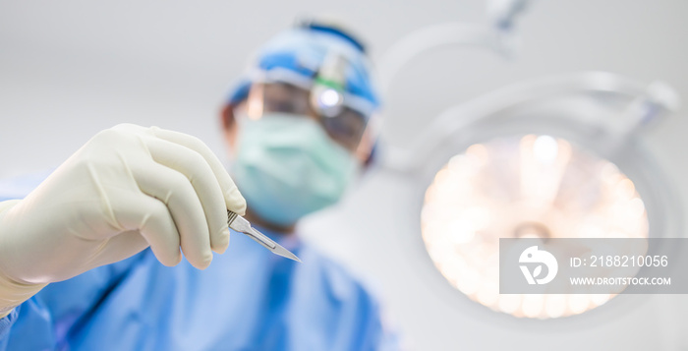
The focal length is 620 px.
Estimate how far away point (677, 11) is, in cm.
110.6
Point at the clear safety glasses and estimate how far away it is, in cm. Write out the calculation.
Location: (304, 106)
Edge pixels: (251, 88), (369, 143)
Size in pixels = sqrt((369 - 251)^2 + (143 - 88)^2) = 130 px
Physical size: about 17.4 cm
Depth = focal length * physical size / size in pixels = 620 * 17.4 / 130 = 83.0 cm
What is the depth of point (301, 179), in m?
0.770
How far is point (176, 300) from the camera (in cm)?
69.5
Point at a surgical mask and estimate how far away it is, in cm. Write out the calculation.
Location: (289, 167)
Edge pixels: (237, 148), (347, 187)
Size in pixels = sqrt((347 - 237)^2 + (187 - 148)^2) = 117 px
Physical size: about 14.7 cm
Depth = focal length * physical size / size in pixels = 620 * 14.7 / 117 = 77.9 cm
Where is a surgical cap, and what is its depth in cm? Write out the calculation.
Location: (308, 61)
Edge pixels: (255, 59), (369, 71)
Size in pixels = sqrt((369 - 255)^2 + (71 - 59)^2) = 115 px
Physical size: about 16.0 cm
Depth = focal length * physical size / size in pixels = 620 * 16.0 / 115 = 86.3 cm
